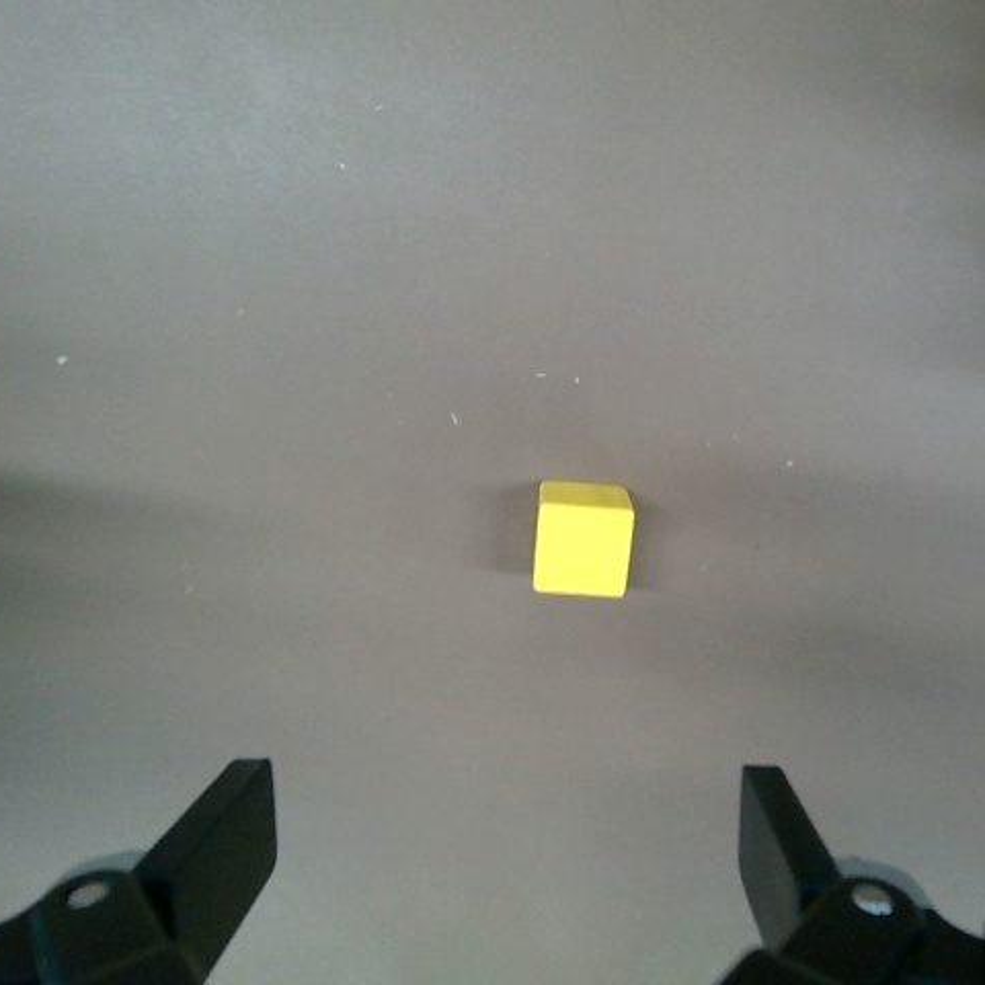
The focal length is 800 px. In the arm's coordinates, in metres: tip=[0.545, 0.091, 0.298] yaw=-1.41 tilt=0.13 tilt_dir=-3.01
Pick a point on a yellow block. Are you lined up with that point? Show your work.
Yellow block: pixel (587, 522)
Going straight down, the gripper lands at: (545, 473)
Offset right in the picture ≈ 0.023 m
Offset up in the picture ≈ -0.015 m
Picture right, in the arm's axes = (cos(yaw), sin(yaw)) = (cos(-1.41), sin(-1.41)) = (0.160, -0.987)
Picture up, in the arm's axes = (-sin(yaw), cos(yaw)) = (0.987, 0.160)
Move = offset right × picture right + offset up × picture up = 0.023 × (0.160, -0.987) + (-0.015) × (0.987, 0.160) = (-0.011, -0.025) m
New position = tip + move = (0.545, 0.091) + (-0.011, -0.025) = (0.534, 0.066) m
Distance to move = √((-0.011)² + (-0.025)²) = 0.027 m
Lined up (within 0.02 m)? 0.027 ≥ 0.02, so no
